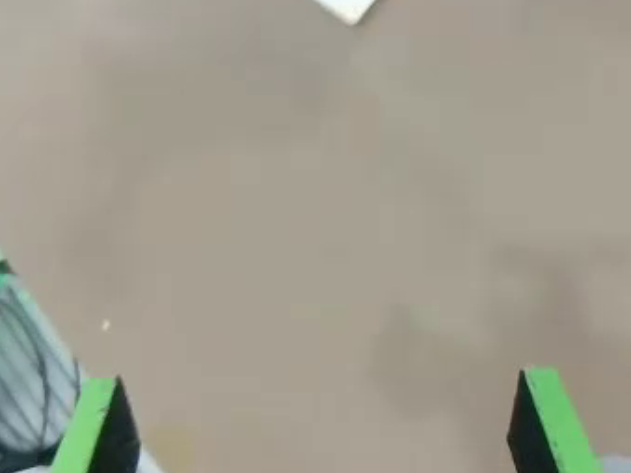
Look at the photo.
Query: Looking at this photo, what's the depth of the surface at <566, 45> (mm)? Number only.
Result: 424
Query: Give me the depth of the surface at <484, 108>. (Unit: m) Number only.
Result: 0.439
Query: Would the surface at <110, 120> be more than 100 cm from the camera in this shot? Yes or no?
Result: no
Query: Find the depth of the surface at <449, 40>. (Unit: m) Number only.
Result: 0.452
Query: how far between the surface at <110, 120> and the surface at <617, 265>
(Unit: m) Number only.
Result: 0.407
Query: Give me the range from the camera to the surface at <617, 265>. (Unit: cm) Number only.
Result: 40.0
